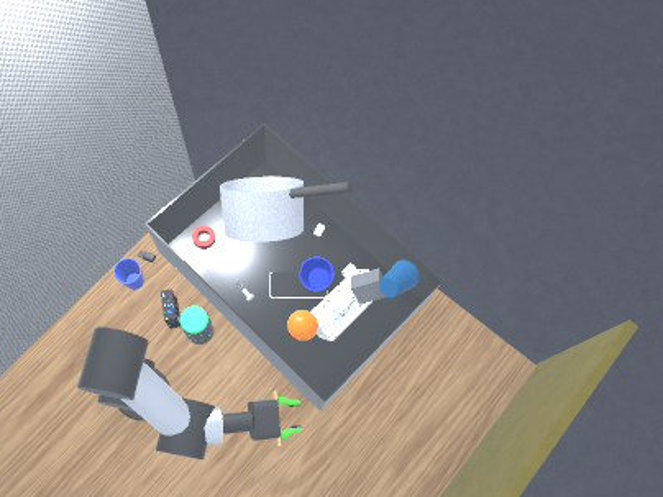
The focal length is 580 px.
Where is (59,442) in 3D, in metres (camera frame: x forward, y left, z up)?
(1.325, 0.653, -0.463)

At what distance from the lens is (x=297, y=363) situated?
1447 millimetres

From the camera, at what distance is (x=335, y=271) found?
1.552 meters

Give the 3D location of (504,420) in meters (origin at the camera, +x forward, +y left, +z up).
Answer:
(1.369, -0.406, -0.405)

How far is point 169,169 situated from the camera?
211.8 cm

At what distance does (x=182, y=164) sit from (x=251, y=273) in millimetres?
823

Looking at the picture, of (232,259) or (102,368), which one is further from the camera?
(232,259)

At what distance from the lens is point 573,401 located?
3.501 ft

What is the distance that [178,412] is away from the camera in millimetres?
1081

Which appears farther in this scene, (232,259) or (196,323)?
(232,259)

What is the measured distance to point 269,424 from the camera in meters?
1.182

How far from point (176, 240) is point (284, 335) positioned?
39.1cm

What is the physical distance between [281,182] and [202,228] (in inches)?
9.83

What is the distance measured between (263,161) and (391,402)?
2.451ft

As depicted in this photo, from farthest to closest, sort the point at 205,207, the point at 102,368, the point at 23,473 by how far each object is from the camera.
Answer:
the point at 205,207 > the point at 23,473 > the point at 102,368

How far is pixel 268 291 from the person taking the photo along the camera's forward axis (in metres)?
1.514

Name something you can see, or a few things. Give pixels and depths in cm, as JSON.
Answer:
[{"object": "cup", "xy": [399, 279], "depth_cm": 134.4}, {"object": "jar", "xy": [196, 325], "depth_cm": 134.4}, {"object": "block", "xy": [366, 286], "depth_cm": 137.2}, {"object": "box", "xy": [338, 309], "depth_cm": 142.1}]

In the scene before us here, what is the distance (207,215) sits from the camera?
1.583 metres
